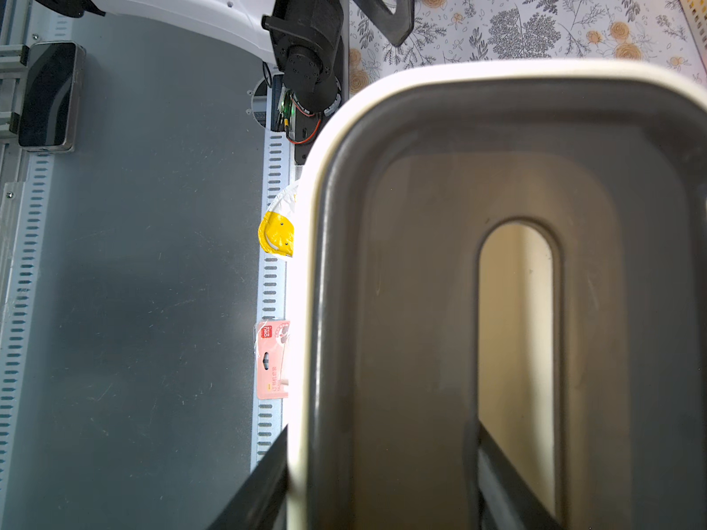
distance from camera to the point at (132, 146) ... 49.3 cm.
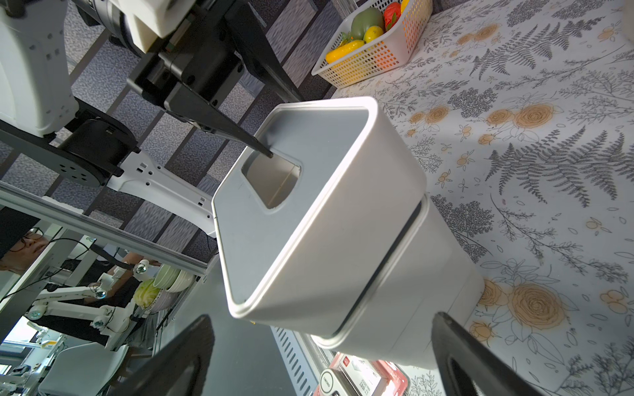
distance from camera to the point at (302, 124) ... 16.0 cm.
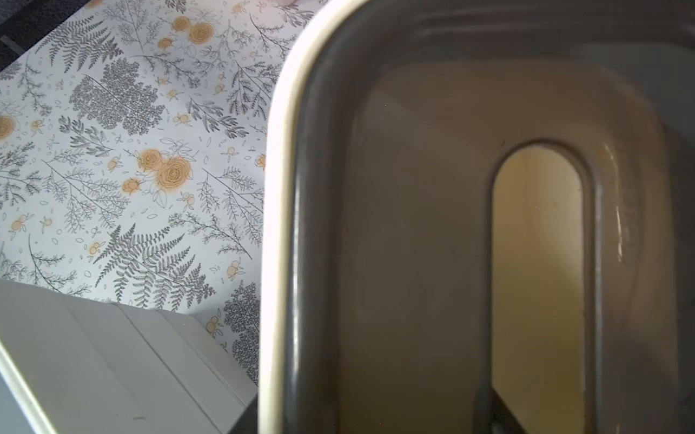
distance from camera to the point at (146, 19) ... 58.2 cm.
